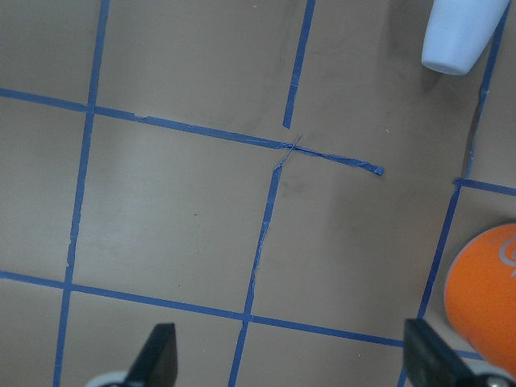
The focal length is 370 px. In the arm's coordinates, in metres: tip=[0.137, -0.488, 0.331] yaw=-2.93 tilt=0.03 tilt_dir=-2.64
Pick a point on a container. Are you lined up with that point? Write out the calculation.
Container: pixel (484, 290)
Spot straight below the gripper: (263, 214)
Offset right in the picture ≈ 0.246 m
Offset up in the picture ≈ -0.082 m
Picture right, in the arm's axes = (cos(yaw), sin(yaw)) = (cos(-2.93), sin(-2.93)) = (-0.978, -0.210)
Picture up, in the arm's axes = (-sin(yaw), cos(yaw)) = (0.210, -0.978)
Move = offset right × picture right + offset up × picture up = 0.246 × (-0.978, -0.210) + (-0.082) × (0.210, -0.978) = (-0.258, 0.029) m
Target = tip + move = (0.137, -0.488) + (-0.258, 0.029) = (-0.121, -0.459) m
Length of the move = √((-0.258)² + 0.029²) = 0.260 m
Lined up (within 0.02 m)? 0.260 ≥ 0.02, so no
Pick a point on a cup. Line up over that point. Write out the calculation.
Cup: pixel (459, 36)
Spot straight below the gripper: (263, 214)
Offset right in the picture ≈ 0.219 m
Offset up in the picture ≈ 0.202 m
Picture right, in the arm's axes = (cos(yaw), sin(yaw)) = (cos(-2.93), sin(-2.93)) = (-0.978, -0.210)
Picture up, in the arm's axes = (-sin(yaw), cos(yaw)) = (0.210, -0.978)
Move = offset right × picture right + offset up × picture up = 0.219 × (-0.978, -0.210) + 0.202 × (0.210, -0.978) = (-0.172, -0.244) m
Target = tip + move = (0.137, -0.488) + (-0.172, -0.244) = (-0.035, -0.732) m
Length of the move = √((-0.172)² + (-0.244)²) = 0.299 m
Lined up to begin with (within 0.02 m)? 0.299 ≥ 0.02, so no
